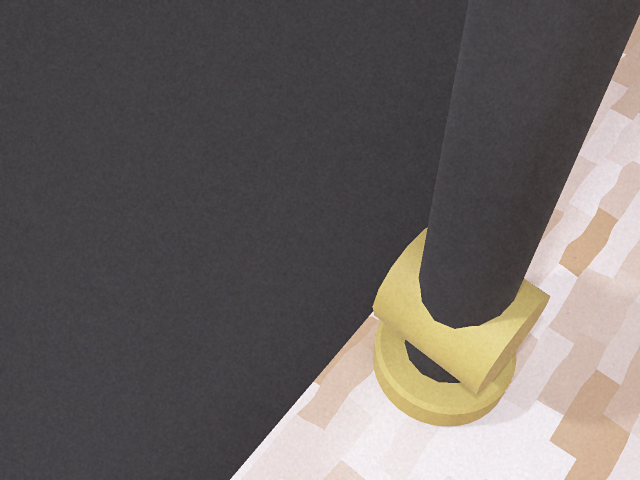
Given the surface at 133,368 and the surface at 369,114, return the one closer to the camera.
the surface at 133,368
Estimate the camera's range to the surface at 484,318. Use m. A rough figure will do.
0.49 meters
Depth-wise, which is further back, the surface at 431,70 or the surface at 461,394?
the surface at 431,70
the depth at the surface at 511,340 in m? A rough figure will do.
0.49 meters
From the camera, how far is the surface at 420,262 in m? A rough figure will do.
0.52 meters
